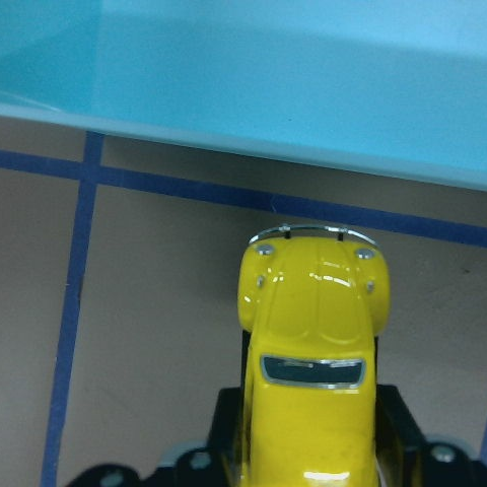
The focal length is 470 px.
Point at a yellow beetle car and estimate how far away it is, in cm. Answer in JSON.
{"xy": [314, 283], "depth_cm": 14.8}
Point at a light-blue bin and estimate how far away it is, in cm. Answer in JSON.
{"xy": [446, 91], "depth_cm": 23.6}
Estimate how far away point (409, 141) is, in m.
0.24
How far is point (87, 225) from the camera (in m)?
0.26
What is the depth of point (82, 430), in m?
0.27
